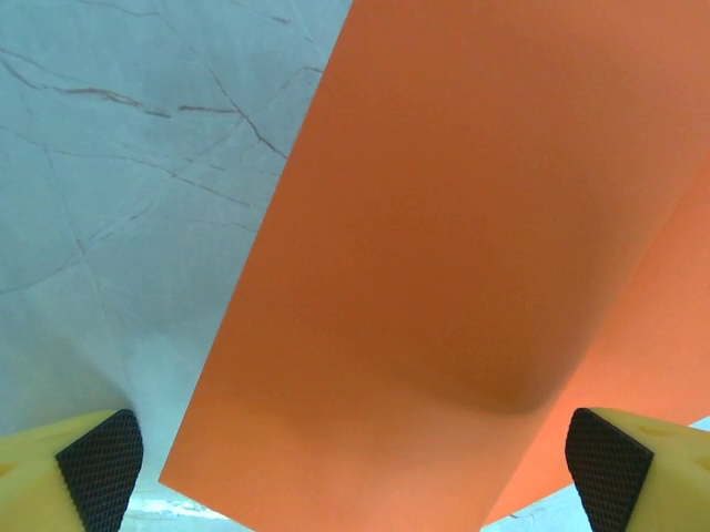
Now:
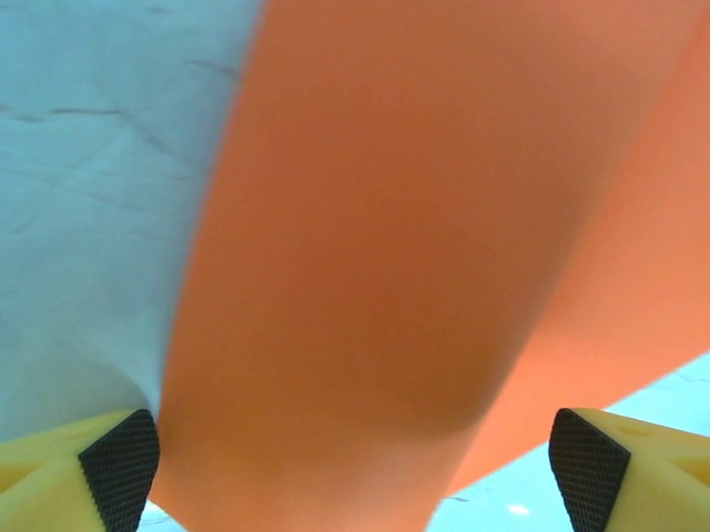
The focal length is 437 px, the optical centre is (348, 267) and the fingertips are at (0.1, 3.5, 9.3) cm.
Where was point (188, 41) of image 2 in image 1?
[305, 48]
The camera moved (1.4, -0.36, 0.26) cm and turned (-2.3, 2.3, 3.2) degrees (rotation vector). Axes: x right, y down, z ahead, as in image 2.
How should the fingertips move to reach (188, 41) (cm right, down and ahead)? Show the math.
In image 1: (305, 48)
Lens distortion: small
Corrected for the turn = (305, 48) rotated by (2.3, -2.3, -3.2) degrees = (273, 28)
Disparity in x = 273 - 188 = 85 px
Pixels from centre = 273 - 348 = -75 px
Depth = (focal length · move right - pixels from centre · move ahead) / disparity = (437 · 1.4 - (-75) · 0.26) / 85 = (611.8 - (-19.5)) / 85 = 631.3 / 85 = 7.4 cm
Right of the camera = (x - centre x) · depth / focal length = (188 - 348) · 7.4 / 437 = -2.7 cm
Down from the camera = (y - centre y) · depth / focal length = (41 - 267) · 7.4 / 437 = -3.8 cm
From the fingertips = (right, down, depth) - fingertips = (-2.7, -3.8, 7.4) - (0.1, 3.5, 9.3) = (-2.8, -7.3, -1.9) cm
Would the fingertips close on that exact spot? no
